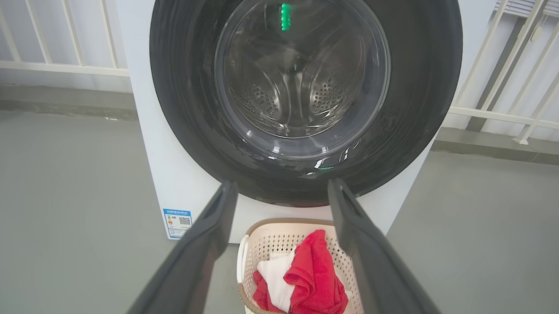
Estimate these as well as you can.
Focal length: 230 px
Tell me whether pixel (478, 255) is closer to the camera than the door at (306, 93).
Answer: no
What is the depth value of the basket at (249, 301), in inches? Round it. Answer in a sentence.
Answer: The camera sees the basket at (249, 301) at a depth of 16 in.
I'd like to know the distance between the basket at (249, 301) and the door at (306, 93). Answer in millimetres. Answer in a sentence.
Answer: Measured point to point, the basket at (249, 301) and the door at (306, 93) are 410 mm apart.
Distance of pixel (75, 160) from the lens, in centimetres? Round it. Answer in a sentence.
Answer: Pixel (75, 160) sits 97 cm from the camera.
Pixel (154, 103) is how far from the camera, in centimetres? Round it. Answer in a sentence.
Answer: Pixel (154, 103) sits 46 cm from the camera.
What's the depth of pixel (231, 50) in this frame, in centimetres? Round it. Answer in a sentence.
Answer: The camera sees pixel (231, 50) at a depth of 43 cm.
